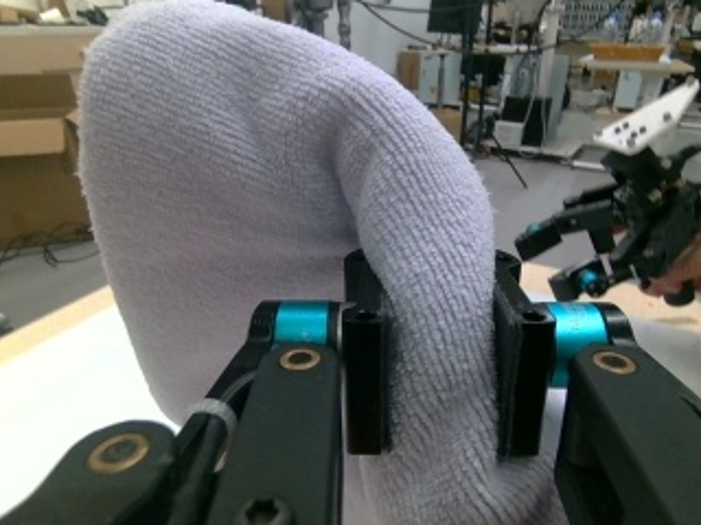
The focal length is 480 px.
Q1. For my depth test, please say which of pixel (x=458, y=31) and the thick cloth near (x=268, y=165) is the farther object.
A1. pixel (x=458, y=31)

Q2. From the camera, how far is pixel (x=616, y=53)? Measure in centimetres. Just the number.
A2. 278.5

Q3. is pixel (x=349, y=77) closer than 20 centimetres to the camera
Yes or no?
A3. yes

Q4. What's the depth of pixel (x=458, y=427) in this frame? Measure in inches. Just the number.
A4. 3.2

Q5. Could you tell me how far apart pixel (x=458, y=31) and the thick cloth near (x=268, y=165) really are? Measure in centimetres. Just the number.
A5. 367.5

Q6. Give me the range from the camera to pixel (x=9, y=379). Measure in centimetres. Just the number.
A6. 37.9

